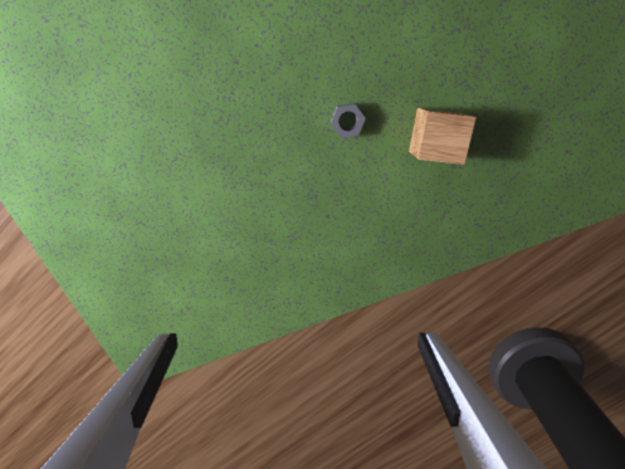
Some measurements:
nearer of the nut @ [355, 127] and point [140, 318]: the nut @ [355, 127]
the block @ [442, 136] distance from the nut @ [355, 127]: 72 millimetres
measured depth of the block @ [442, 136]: 346 millimetres
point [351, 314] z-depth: 448 millimetres
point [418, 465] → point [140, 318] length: 367 millimetres
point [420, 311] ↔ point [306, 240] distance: 140 millimetres
